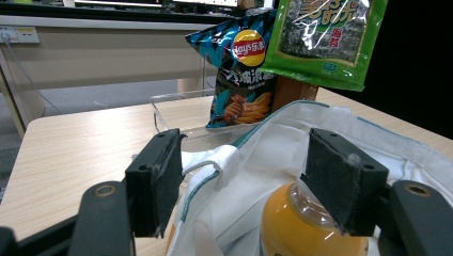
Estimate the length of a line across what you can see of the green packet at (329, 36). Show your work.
Physical size: about 12.7 cm
Opposite edges: (274, 22), (372, 48)
Size in pixels = sqrt((372 - 274)^2 + (48 - 22)^2) = 101 px
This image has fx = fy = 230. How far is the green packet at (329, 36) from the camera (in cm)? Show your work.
Distance = focal length * physical size / size in pixels = 230 * 12.7 / 101 = 28.9 cm
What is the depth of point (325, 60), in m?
0.284
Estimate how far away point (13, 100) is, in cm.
129.7
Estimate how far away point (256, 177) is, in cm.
33.2
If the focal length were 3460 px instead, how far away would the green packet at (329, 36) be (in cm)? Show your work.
Distance = focal length * physical size / size in pixels = 3460 * 12.7 / 101 = 435.1 cm
